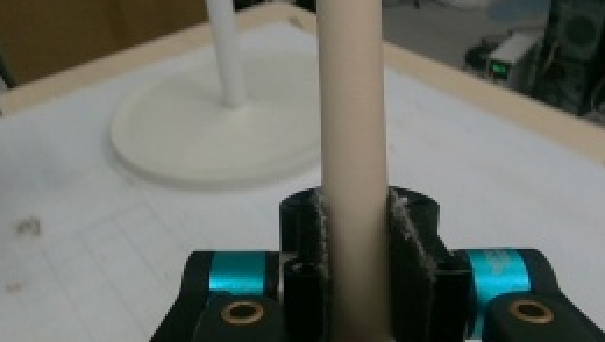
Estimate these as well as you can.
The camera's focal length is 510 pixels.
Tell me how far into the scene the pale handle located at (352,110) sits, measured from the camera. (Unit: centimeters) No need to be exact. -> 10 cm from the camera.
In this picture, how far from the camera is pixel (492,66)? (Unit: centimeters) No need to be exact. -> 160 cm from the camera.
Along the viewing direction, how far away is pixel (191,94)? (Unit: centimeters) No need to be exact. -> The depth is 46 cm.
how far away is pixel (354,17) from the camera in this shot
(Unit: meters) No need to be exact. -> Pixel (354,17) sits about 0.11 m away.
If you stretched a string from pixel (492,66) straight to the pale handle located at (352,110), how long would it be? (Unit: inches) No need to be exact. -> Roughly 64 in in a straight line.
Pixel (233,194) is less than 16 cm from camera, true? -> No.
